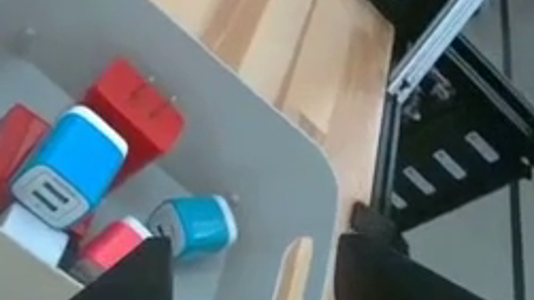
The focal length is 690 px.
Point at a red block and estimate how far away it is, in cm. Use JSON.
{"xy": [126, 103], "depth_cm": 32.4}
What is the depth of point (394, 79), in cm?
64.4
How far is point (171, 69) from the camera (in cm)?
34.9
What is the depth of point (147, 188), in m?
0.381
